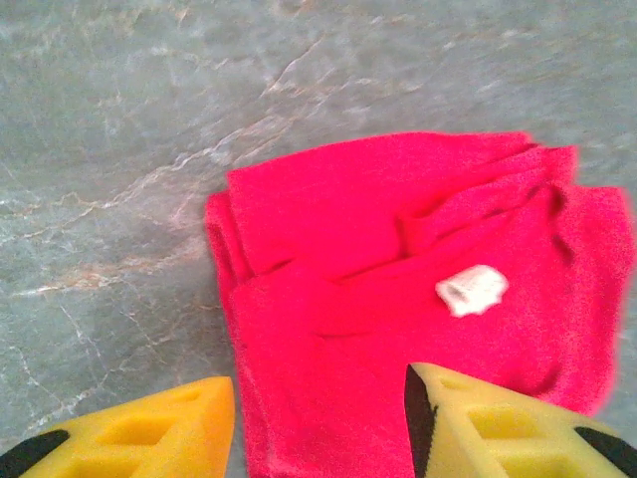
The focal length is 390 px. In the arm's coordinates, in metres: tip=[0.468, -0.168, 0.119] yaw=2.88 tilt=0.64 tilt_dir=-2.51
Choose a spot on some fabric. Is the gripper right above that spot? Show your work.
Fabric: at (398, 259)
Going straight down, the gripper lands at: (248, 334)
Offset right in the image ≈ 0.075 m
Offset up in the image ≈ 0.027 m
Image right, in the arm's axes = (cos(yaw), sin(yaw)) = (cos(2.88), sin(2.88)) = (-0.966, 0.259)
Image up, in the arm's axes = (-sin(yaw), cos(yaw)) = (-0.259, -0.966)
Move = offset right · image right + offset up · image up = 0.075 · (-0.966, 0.259) + 0.027 · (-0.259, -0.966) = (-0.079, -0.007) m
Goal = tip + move = (0.468, -0.168) + (-0.079, -0.007) = (0.389, -0.175) m
Distance to move = √((-0.079)² + (-0.007)²) = 0.079 m
Lined up (within 0.02 m)? 0.079 ≥ 0.02, so no
